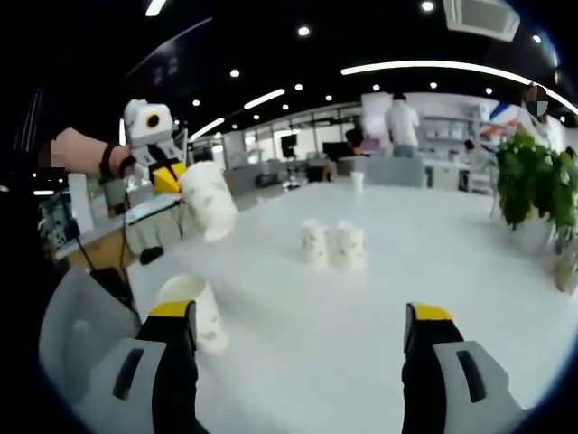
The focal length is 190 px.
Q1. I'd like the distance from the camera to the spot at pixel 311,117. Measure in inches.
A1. 224.9 in

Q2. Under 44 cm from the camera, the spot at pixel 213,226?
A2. yep

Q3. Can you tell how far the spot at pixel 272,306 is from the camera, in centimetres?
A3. 28.9 cm

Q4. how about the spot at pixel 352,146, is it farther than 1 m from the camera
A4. yep

